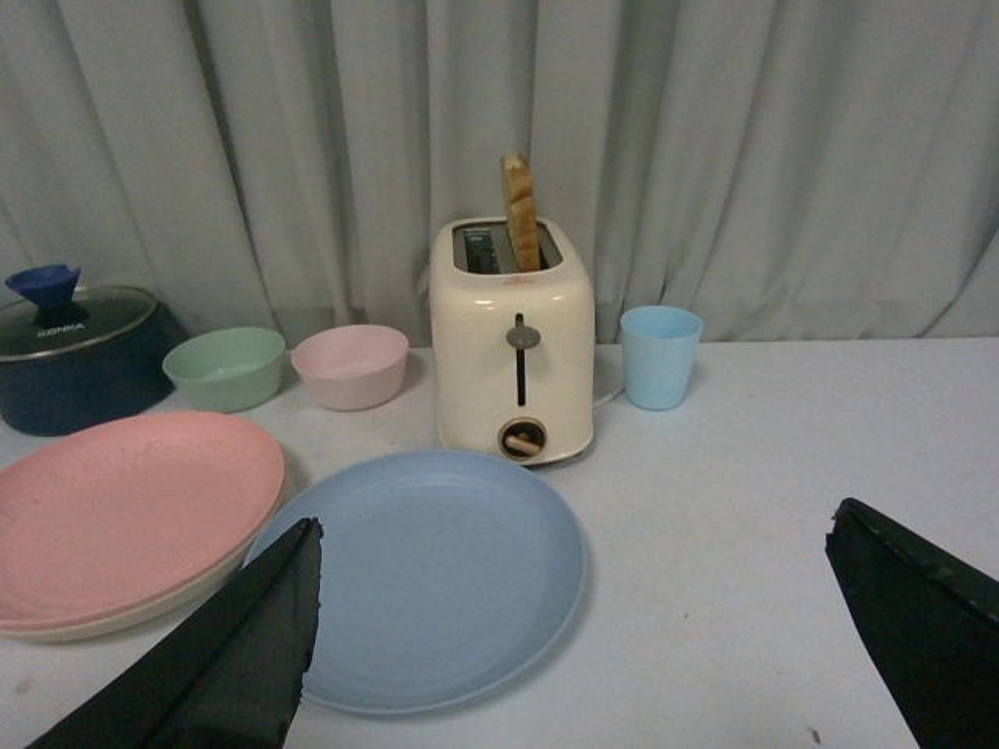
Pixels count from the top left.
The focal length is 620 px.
* **vertical aim offset for the blue plate @ (453, 584), gripper frame:** 25.8 cm down
* **fingertip distance (the toaster):** 35.4 cm
* **gripper advance needed to reach the blue plate @ (453, 584):** 21.8 cm
* **lateral gap from the gripper to the blue plate @ (453, 584):** 4.0 cm left
